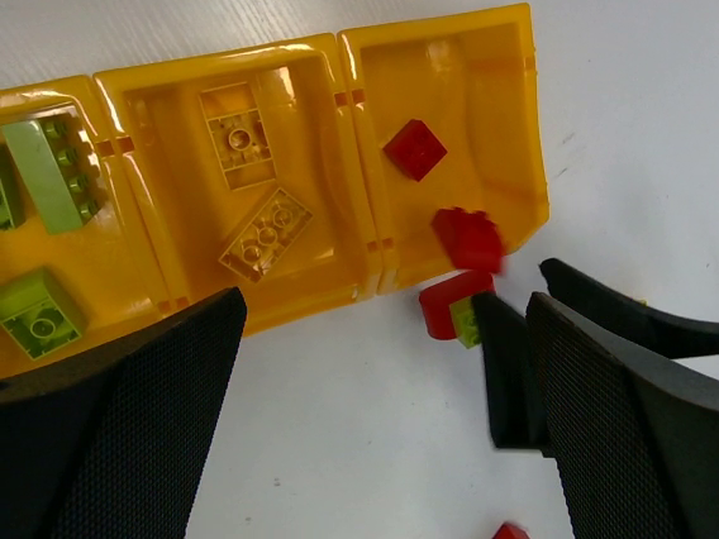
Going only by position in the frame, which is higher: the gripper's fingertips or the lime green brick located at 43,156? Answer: The lime green brick located at 43,156
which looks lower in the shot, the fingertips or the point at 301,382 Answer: The point at 301,382
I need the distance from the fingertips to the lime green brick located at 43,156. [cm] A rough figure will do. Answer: Around 23 centimeters
